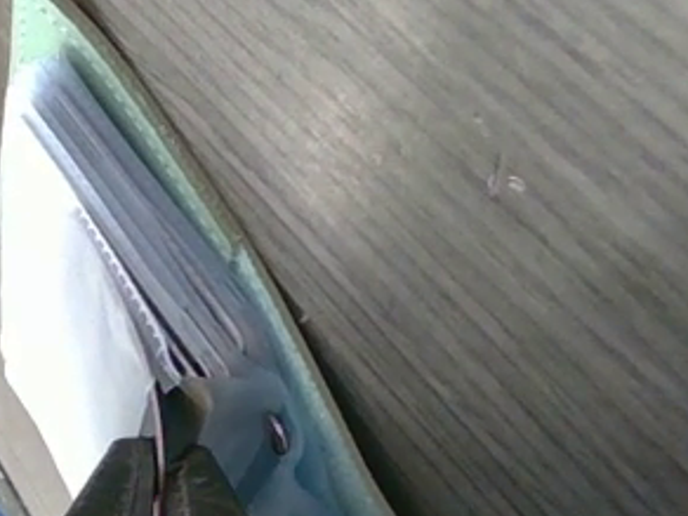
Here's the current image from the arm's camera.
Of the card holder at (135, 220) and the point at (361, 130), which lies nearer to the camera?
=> The point at (361, 130).
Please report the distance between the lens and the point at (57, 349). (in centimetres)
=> 18.0 cm or so.
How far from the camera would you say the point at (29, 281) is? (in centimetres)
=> About 18.2 cm from the camera.
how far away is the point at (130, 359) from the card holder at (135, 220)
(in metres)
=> It comes to 0.021 m.
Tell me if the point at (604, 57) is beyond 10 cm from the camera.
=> no
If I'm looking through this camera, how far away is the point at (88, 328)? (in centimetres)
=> The point at (88, 328) sits about 16.2 cm away.
